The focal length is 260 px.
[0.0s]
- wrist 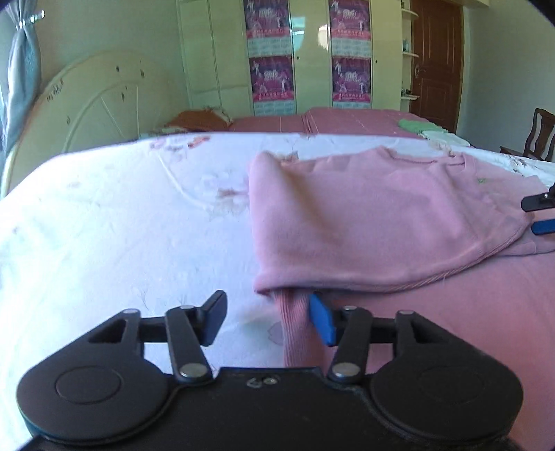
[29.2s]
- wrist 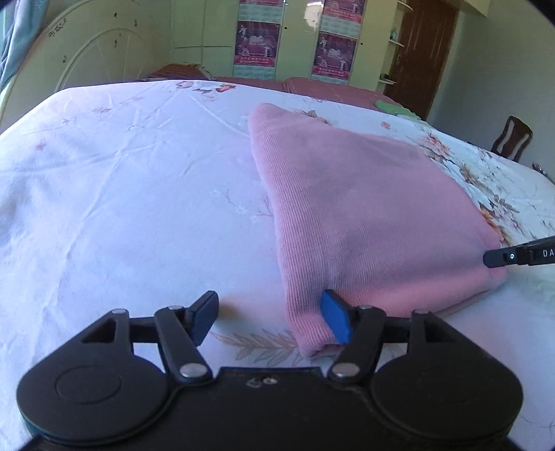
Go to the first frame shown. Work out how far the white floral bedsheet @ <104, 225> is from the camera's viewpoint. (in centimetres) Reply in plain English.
It's about 25.2 centimetres away.
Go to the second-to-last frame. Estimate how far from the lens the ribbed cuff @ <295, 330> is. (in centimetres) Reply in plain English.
Roughly 14.2 centimetres.
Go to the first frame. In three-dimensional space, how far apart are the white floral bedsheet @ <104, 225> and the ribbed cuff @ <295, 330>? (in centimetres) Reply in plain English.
~24.1 centimetres
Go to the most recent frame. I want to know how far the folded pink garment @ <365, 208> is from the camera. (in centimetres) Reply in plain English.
Estimated at 18.5 centimetres.
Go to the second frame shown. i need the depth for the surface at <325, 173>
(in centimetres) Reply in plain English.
Depth: 20.6 centimetres.
